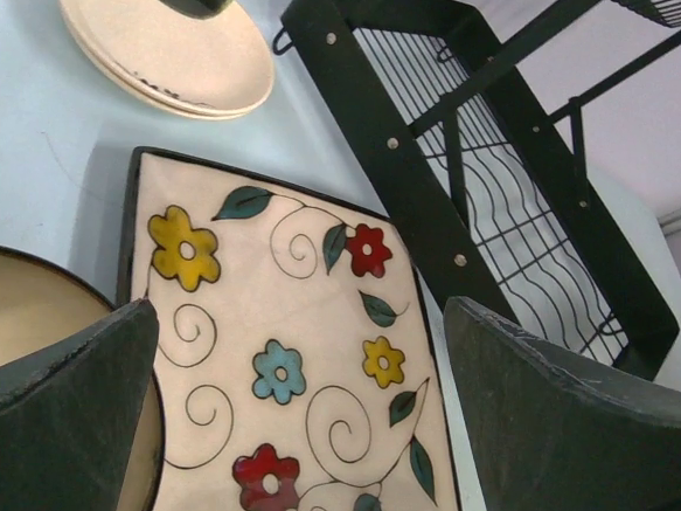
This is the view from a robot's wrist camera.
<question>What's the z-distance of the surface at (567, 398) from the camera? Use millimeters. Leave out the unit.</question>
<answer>84</answer>
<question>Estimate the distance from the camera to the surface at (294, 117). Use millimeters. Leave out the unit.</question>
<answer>399</answer>
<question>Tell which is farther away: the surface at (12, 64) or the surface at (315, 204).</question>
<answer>surface at (315, 204)</answer>
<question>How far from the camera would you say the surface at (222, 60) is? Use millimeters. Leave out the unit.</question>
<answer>356</answer>
